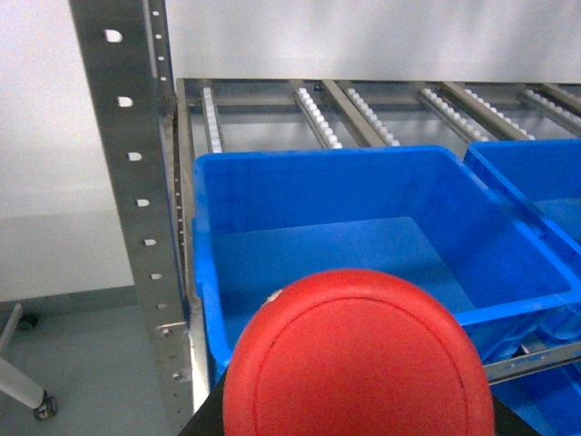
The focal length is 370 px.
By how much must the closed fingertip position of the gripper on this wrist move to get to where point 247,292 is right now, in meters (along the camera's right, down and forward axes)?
(-0.086, 0.073, 0.447)

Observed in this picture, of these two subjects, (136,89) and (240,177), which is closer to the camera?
(136,89)

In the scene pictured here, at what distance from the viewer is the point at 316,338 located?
0.068 m

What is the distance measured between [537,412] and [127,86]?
1238mm

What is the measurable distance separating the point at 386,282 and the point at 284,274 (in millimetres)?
510

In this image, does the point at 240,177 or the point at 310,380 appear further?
the point at 240,177

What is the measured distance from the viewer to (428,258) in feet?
2.093

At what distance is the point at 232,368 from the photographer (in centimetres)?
7.0

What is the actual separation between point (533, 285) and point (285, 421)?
0.516 meters

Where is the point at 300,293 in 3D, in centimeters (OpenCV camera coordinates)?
(0.0, 1.3, 7.2)

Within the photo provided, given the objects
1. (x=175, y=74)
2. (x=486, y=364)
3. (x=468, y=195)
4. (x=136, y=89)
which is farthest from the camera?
(x=175, y=74)

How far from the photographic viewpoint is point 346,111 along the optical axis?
0.997 meters

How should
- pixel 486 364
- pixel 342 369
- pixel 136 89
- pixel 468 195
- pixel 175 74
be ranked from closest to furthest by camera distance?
pixel 342 369 < pixel 136 89 < pixel 486 364 < pixel 468 195 < pixel 175 74

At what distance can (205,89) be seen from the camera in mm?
1038

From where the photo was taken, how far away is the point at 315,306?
70 millimetres

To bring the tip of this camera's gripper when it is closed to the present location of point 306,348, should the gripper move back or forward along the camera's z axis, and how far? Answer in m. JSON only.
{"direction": "back", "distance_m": 0.032}

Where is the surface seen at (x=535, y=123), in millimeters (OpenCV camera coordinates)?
(970, -430, 1499)

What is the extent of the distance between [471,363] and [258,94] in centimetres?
115.2

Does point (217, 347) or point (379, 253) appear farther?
point (379, 253)

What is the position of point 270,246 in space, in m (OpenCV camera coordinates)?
(-0.047, 0.031, 0.611)

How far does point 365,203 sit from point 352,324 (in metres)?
0.595

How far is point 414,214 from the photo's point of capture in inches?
27.54

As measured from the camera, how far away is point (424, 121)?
1.343 meters

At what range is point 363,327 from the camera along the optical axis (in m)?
0.068

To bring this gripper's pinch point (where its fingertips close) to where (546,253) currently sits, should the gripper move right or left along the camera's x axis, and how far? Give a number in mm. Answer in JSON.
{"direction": "right", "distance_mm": 301}

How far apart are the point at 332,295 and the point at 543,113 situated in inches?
62.55

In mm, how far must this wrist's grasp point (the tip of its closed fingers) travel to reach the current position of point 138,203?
301
